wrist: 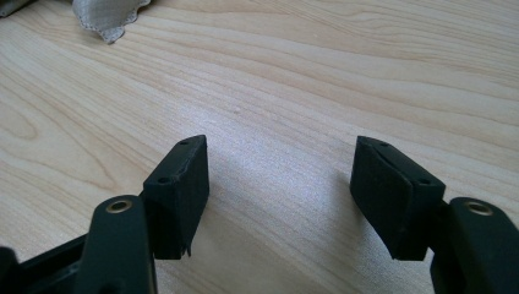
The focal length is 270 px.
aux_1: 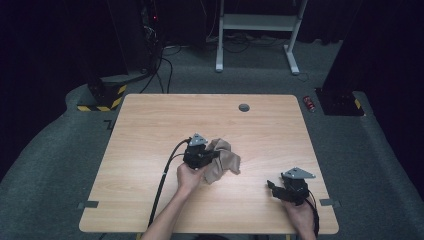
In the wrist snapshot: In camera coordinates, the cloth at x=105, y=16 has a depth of 14.9cm.
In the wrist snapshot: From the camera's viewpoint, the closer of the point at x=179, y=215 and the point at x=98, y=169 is the point at x=179, y=215.
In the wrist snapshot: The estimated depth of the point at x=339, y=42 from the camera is 15.0cm.
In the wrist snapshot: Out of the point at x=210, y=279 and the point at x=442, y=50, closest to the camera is the point at x=210, y=279.
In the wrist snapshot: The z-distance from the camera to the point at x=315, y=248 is 9.8cm.
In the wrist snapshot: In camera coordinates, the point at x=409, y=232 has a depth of 6.9cm.
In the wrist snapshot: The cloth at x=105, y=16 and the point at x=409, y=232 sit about 17.7cm from each other.
